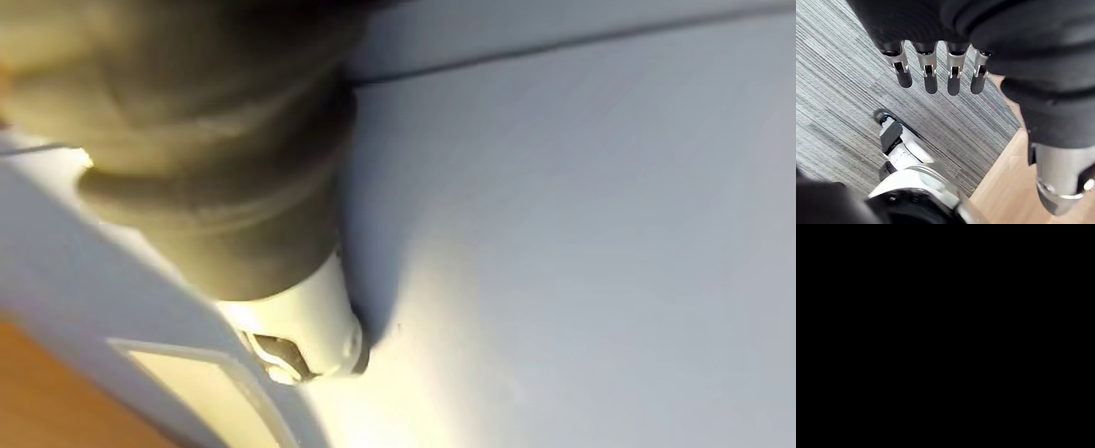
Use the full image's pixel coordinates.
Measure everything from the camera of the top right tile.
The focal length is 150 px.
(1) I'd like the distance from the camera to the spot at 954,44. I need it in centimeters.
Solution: The depth is 11.1 cm.
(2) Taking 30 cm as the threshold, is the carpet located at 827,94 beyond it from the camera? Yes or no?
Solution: Yes
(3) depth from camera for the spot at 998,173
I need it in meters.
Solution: 0.621 m or so.
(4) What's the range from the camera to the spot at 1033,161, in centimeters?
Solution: 6.1 cm from the camera.
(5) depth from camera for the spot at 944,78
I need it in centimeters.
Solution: 63.8 cm, roughly.
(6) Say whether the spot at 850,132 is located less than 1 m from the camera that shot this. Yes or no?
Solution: Yes
